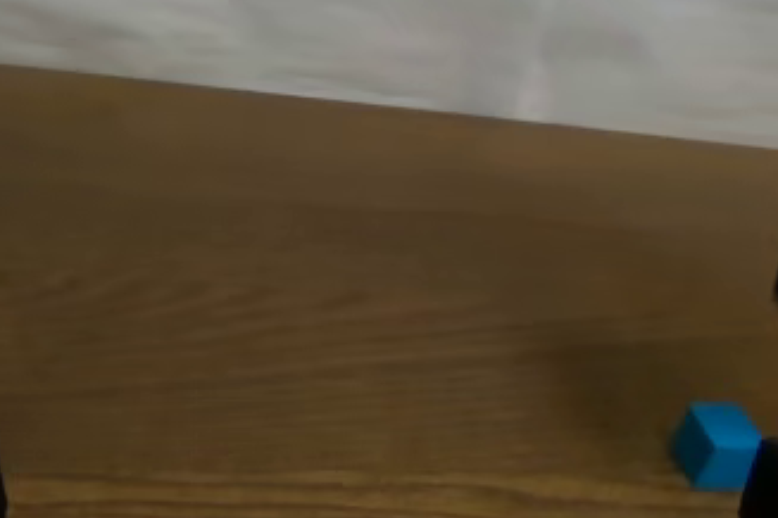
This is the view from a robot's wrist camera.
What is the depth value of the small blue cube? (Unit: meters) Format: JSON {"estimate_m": 0.332}
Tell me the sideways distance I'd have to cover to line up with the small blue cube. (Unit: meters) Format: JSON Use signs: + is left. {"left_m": -0.141}
